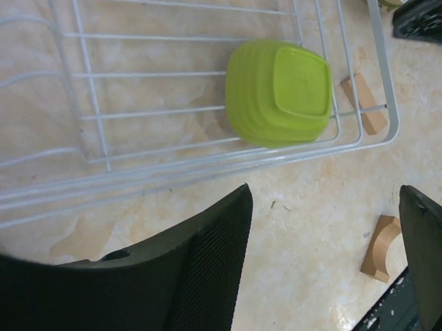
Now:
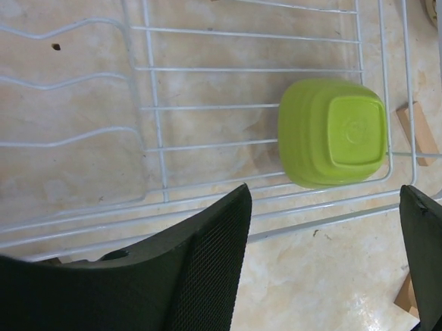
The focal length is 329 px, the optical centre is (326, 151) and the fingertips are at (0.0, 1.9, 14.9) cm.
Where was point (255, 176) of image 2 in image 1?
[206, 142]
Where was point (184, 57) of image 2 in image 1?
[118, 29]
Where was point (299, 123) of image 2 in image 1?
[245, 82]
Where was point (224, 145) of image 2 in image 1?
[170, 111]
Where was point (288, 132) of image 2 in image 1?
[235, 93]
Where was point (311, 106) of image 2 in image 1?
[256, 60]
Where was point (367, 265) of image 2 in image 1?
[329, 235]
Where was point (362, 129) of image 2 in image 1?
[308, 81]
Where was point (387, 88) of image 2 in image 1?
[328, 58]
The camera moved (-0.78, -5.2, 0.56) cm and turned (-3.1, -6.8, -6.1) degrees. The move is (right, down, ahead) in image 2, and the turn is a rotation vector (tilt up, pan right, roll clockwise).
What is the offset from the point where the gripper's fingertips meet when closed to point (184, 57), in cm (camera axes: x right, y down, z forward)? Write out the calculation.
Match in image 1: (118, 29)
Lens distortion: small
Corrected for the turn = (118, 29) rotated by (3.1, 6.8, 6.1) degrees = (179, -2)
Disparity in y = -2 - 57 = -59 px
Pixels from centre = -2 - 151 = -153 px
Depth = (focal length * move down - pixels from centre * move ahead) / disparity = (329 * (-5.2) - (-153) * 0.56) / (-59) = (-1710.8 - (-85.68)) / (-59) = -1625.12 / (-59) = 27.5 cm
Right of the camera = (x - centre x) * depth / focal length = (184 - 326) * 27.5 / 329 = -11.9 cm
Down from the camera = (y - centre y) * depth / focal length = (57 - 151) * 27.5 / 329 = -7.9 cm
From the fingertips = (right, down, depth) - fingertips = (-11.9, -7.9, 27.5) - (0.0, 1.9, 14.9) = (-11.9, -9.8, 12.6) cm
If I closed now, would that point be between the fingertips? no
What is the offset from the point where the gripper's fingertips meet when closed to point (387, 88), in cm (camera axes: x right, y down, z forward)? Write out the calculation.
Match in image 1: (328, 58)
Lens distortion: small
Corrected for the turn = (328, 58) rotated by (3.1, 6.8, 6.1) degrees = (379, 40)
Disparity in y = 40 - 88 = -48 px
Pixels from centre = 40 - 151 = -111 px
Depth = (focal length * move down - pixels from centre * move ahead) / disparity = (329 * (-5.2) - (-111) * 0.56) / (-48) = (-1710.8 - (-62.16)) / (-48) = -1648.64 / (-48) = 34.3 cm
Right of the camera = (x - centre x) * depth / focal length = (387 - 326) * 34.3 / 329 = 6.4 cm
Down from the camera = (y - centre y) * depth / focal length = (88 - 151) * 34.3 / 329 = -6.6 cm
From the fingertips = (right, down, depth) - fingertips = (6.4, -6.6, 34.3) - (0.0, 1.9, 14.9) = (6.4, -8.5, 19.4) cm
If I closed now, would that point be between the fingertips? no
